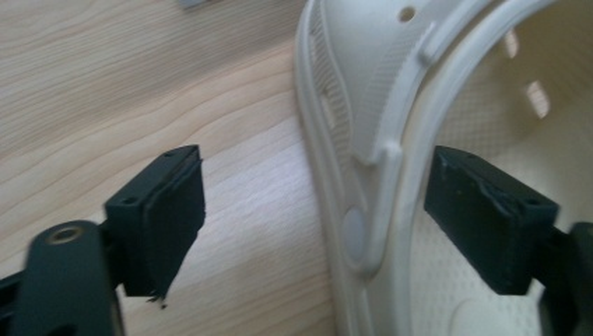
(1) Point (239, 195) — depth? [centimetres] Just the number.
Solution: 15.4
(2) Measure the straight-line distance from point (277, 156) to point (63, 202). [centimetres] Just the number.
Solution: 11.2
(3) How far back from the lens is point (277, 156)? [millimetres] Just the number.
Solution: 161
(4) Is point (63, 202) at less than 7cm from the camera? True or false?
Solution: False
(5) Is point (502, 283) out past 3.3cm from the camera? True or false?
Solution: True
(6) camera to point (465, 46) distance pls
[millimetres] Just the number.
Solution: 89
